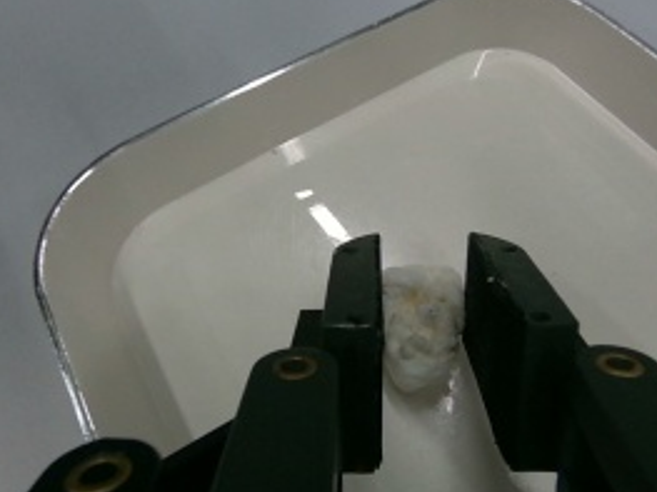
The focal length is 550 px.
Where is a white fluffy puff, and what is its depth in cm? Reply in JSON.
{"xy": [420, 288], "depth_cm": 9.7}
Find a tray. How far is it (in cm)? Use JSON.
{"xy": [490, 116], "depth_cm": 14.9}
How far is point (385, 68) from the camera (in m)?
0.150
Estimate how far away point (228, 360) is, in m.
0.116
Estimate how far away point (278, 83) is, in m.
0.137
